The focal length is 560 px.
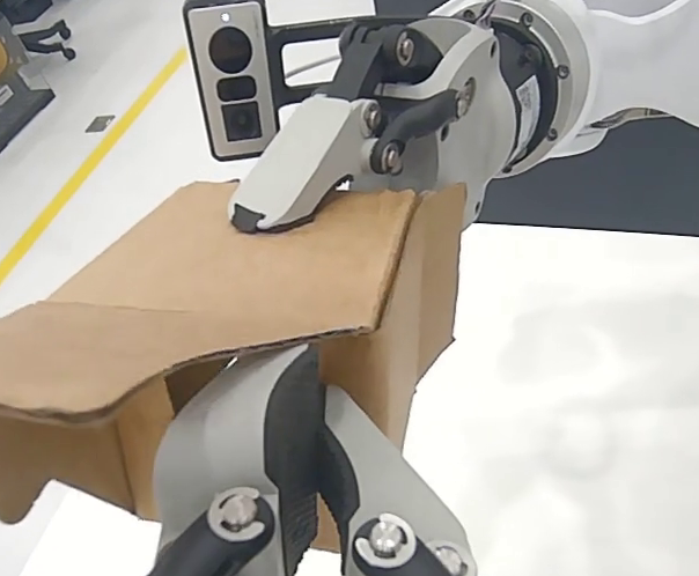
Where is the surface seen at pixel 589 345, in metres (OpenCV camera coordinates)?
(0.222, 0.053, 0.523)

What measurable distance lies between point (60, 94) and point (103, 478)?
10.724 feet

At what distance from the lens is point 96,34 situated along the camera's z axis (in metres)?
3.329

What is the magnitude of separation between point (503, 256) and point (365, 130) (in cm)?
46.4

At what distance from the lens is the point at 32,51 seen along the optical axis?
3.349 m

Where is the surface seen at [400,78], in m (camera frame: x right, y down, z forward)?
(0.017, -0.070, 0.203)

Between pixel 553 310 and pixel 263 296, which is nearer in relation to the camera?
pixel 263 296

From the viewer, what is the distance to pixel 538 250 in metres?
0.612

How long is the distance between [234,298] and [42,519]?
4.875 ft

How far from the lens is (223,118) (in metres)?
0.278

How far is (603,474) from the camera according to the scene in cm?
43.8

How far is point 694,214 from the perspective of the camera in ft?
3.983

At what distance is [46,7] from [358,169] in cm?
446.3

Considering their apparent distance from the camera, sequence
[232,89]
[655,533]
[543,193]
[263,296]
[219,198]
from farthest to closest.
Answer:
[543,193], [655,533], [232,89], [219,198], [263,296]

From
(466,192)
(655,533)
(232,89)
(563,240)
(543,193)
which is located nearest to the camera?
(466,192)

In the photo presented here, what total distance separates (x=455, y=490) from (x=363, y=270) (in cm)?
36.5

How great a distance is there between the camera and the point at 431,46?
209 millimetres

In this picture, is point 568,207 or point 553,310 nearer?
point 553,310

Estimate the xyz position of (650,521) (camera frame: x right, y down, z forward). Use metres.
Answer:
(0.231, 0.175, 0.406)

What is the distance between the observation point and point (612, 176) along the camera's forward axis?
47.46 inches

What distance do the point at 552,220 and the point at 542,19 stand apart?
1.150 m

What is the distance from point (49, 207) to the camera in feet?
7.210

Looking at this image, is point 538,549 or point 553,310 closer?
point 538,549
